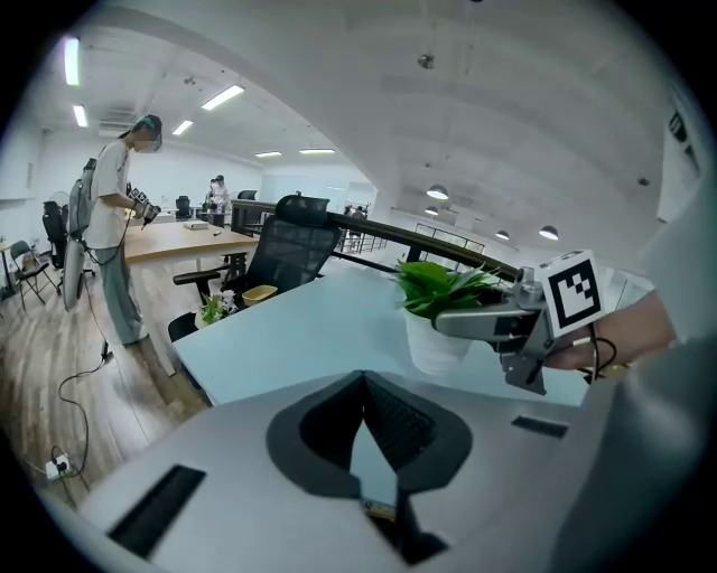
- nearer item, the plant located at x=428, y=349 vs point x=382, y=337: The plant located at x=428, y=349.
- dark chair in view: Yes.
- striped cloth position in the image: No striped cloth visible.
